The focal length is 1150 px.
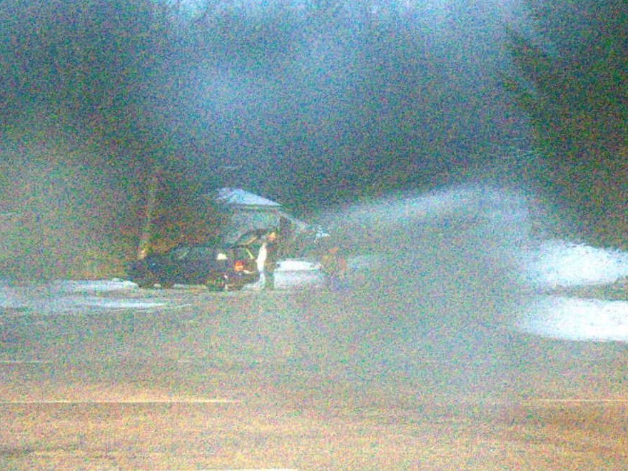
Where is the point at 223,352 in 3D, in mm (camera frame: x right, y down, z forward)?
(-1243, 1545, 15922)

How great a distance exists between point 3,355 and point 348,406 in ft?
20.6

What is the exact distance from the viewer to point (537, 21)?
124ft

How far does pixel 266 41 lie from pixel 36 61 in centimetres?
915

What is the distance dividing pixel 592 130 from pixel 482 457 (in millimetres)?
28384

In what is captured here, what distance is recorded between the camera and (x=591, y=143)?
38.0 metres

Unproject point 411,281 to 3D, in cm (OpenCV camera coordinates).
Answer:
(357, 160, 4234)

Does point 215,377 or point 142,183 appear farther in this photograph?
point 142,183

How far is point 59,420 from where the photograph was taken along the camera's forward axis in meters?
9.61

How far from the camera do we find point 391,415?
1021 centimetres

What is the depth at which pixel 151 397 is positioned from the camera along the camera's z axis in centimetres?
1102

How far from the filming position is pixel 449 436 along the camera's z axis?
30.0 feet

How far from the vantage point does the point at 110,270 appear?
136 feet

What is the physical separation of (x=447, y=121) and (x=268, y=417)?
189 feet

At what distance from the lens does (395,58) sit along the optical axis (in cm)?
6827

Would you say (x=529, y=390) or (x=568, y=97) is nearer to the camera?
(x=529, y=390)

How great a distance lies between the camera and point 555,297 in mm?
34054

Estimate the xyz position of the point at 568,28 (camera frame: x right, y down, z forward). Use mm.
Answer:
(8302, -6448, 37533)

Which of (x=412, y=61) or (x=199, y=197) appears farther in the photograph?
(x=412, y=61)

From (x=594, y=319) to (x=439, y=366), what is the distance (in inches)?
505

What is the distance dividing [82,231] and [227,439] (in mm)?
34676

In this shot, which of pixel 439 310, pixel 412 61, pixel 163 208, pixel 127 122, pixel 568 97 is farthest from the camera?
pixel 412 61

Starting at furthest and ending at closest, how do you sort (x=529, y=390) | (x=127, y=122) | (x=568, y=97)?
(x=568, y=97), (x=127, y=122), (x=529, y=390)
